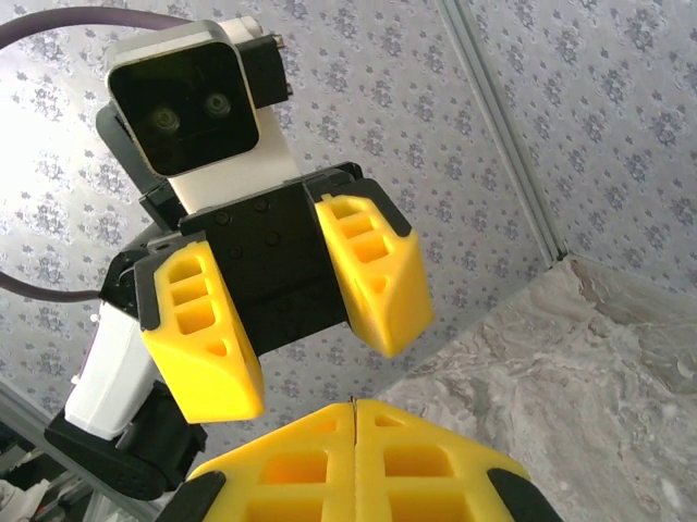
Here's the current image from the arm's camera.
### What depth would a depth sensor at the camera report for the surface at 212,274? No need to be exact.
0.14 m

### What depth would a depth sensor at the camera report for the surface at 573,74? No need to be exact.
0.62 m

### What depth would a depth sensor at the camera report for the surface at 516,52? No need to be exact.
0.69 m

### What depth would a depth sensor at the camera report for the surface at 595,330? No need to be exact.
0.72 m

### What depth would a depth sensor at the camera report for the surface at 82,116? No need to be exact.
0.65 m

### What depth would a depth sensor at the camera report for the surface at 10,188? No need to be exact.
0.65 m

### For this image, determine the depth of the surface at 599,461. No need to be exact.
0.55 m

